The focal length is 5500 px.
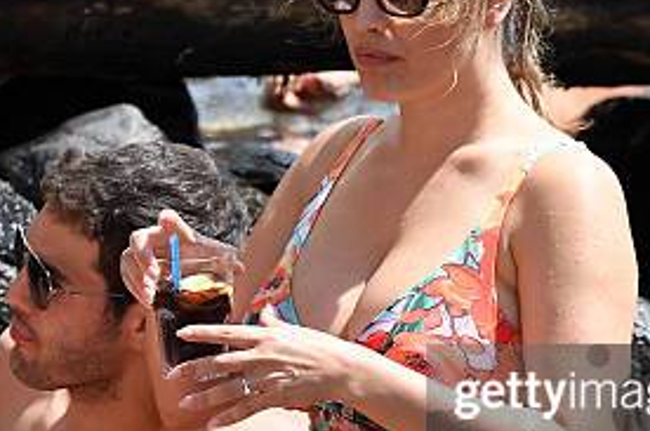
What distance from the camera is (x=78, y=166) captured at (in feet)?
31.4

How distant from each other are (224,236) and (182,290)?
156 cm

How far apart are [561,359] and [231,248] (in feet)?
4.55

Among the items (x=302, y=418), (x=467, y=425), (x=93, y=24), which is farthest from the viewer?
(x=93, y=24)

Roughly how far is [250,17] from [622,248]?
23.3 ft

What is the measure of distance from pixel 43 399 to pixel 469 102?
2.34 meters

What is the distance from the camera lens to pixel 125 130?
14.4 m

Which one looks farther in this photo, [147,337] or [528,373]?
[147,337]

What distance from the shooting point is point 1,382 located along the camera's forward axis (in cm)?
1040

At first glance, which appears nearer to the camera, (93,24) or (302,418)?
(302,418)

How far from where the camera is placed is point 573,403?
24.4ft

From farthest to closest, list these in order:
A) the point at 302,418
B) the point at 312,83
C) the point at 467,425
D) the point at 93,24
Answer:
the point at 312,83, the point at 93,24, the point at 302,418, the point at 467,425

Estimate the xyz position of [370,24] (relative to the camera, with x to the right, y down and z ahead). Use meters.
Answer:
(0.07, -0.28, 7.95)

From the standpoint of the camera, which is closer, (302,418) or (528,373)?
(528,373)

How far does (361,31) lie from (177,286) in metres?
0.46

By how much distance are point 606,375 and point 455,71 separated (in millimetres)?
739

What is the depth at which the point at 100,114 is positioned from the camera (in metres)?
14.6

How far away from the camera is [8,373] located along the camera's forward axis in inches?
408

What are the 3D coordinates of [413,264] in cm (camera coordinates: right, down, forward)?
(13, 7, 790)

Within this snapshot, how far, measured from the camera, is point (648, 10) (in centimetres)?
1488

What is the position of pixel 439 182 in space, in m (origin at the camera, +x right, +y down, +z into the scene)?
(0.17, -0.05, 8.07)

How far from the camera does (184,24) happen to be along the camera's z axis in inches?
579

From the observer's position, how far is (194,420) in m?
8.11
